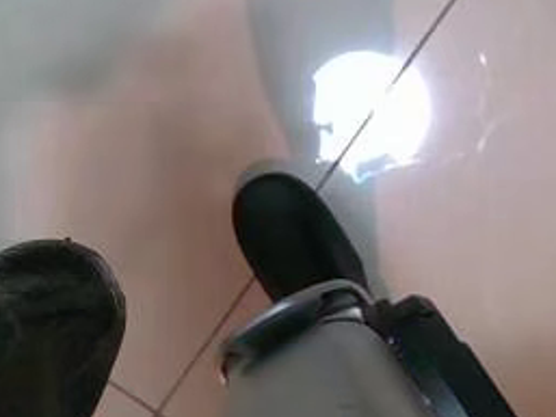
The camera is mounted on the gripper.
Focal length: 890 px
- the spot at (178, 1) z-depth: 62.1 cm
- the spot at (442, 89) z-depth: 63.0 cm
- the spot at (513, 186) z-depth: 64.0 cm
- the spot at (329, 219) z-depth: 63.7 cm
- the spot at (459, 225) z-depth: 64.6 cm
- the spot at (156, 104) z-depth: 63.3 cm
